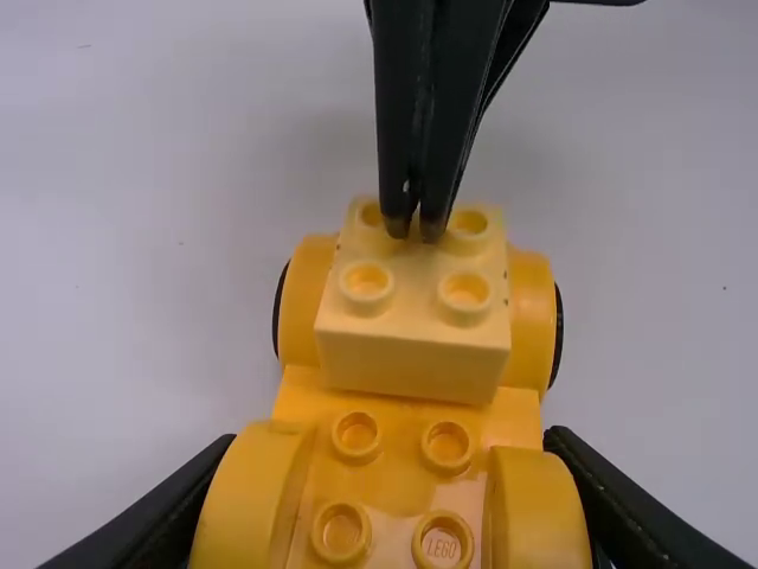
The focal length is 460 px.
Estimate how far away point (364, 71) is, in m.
0.212
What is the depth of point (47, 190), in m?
0.160
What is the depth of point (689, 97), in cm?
20.0
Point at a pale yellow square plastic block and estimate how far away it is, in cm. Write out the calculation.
Pixel: (415, 320)
Endpoints: (323, 294), (507, 307)
Apparent size = sqrt((507 - 323)^2 + (307 - 294)^2) = 184 px
True size: about 3.2 cm
Distance from the camera = focal length * true size / apparent size = 460 * 3.2 / 184 = 8.0 cm
